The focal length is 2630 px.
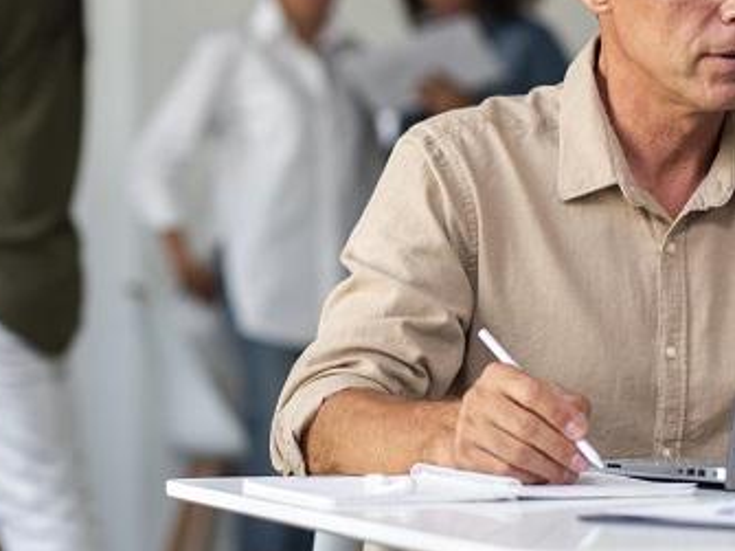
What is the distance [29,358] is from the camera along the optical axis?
3.94 m

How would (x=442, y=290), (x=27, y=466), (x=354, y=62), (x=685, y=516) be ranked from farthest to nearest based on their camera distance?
(x=354, y=62) > (x=27, y=466) > (x=442, y=290) > (x=685, y=516)

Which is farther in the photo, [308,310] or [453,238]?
[308,310]

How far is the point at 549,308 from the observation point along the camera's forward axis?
7.13 ft

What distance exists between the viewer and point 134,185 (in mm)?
5423

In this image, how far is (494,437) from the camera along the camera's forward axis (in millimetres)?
1910

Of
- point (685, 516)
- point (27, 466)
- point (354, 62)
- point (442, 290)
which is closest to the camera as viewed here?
point (685, 516)

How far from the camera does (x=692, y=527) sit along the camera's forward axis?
5.33 feet

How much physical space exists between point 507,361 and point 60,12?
2081 millimetres

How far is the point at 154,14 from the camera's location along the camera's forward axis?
18.9 ft

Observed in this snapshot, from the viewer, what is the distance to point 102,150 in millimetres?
5955

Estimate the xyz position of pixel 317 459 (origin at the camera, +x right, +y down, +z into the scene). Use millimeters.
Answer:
(-41, 150, 2137)

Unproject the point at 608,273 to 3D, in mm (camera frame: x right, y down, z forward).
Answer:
(199, -2, 2179)

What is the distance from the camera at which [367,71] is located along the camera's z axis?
4.94m

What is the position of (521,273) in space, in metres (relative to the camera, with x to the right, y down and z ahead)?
(0.13, 0.00, 2.19)

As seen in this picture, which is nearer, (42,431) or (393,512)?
(393,512)

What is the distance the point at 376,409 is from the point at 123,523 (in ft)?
12.9

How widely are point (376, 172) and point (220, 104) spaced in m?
0.35

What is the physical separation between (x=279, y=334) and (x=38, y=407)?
4.34 feet

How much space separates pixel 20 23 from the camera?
3.91m

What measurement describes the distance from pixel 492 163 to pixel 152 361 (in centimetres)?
369

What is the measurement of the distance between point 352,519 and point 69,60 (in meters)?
2.41

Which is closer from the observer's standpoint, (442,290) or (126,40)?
(442,290)
